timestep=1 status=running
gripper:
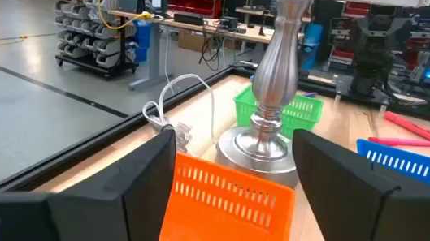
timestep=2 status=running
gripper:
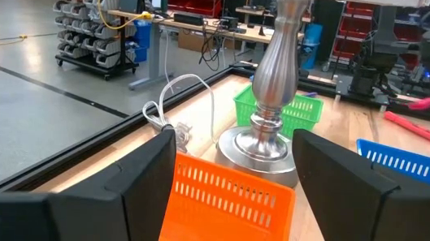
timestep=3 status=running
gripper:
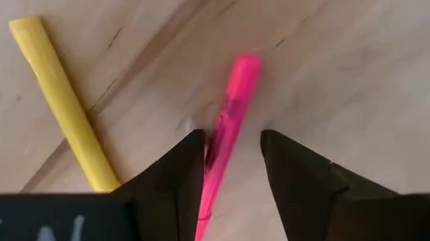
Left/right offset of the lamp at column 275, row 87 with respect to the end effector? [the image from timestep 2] 6.9 cm right
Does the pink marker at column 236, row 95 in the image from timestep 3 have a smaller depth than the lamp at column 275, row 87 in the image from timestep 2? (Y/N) Y
